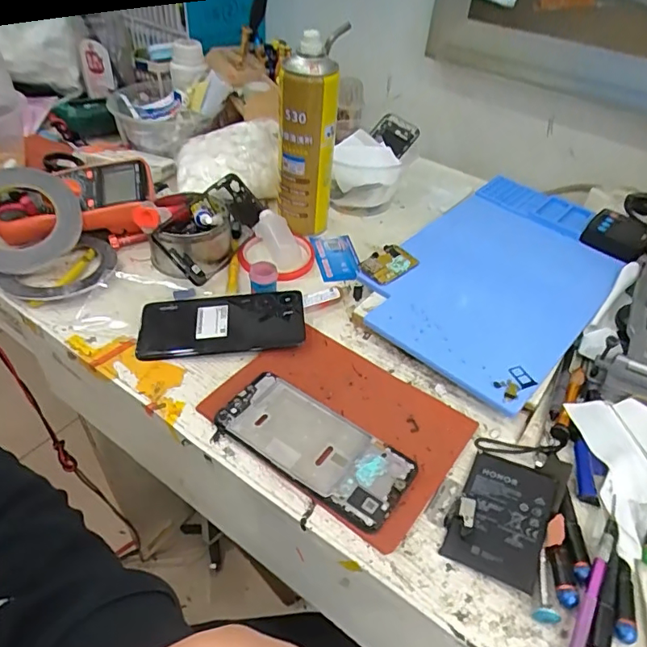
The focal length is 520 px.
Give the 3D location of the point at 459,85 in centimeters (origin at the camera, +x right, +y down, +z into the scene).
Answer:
(22.1, -38.6, 84.2)

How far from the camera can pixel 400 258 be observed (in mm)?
589

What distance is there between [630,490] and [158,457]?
1.487 feet

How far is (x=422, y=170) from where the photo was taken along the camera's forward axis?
0.765 meters

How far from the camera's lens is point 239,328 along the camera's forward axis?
1.706 ft

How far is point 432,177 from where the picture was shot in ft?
2.520

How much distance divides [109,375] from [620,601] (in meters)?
0.445

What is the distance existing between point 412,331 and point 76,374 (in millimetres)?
378

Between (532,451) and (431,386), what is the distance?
0.345 feet

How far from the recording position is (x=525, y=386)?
47.4 cm

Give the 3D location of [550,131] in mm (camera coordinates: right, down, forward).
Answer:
(361, -304, 823)

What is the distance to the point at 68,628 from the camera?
0.208m

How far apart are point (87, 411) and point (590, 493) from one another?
53.8cm

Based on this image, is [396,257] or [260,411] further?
[396,257]

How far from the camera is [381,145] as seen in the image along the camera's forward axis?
0.716 metres

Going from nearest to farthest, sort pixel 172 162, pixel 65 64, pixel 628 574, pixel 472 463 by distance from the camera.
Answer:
pixel 628 574 → pixel 472 463 → pixel 172 162 → pixel 65 64

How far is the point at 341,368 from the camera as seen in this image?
49.5cm

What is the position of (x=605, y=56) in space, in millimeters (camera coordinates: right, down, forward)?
(376, -356, 690)

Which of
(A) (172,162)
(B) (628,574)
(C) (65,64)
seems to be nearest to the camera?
(B) (628,574)

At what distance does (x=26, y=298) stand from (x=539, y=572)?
1.755 ft

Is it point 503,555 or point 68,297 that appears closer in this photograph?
point 503,555

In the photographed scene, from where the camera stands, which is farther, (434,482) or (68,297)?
(68,297)

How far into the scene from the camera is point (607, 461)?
425 mm
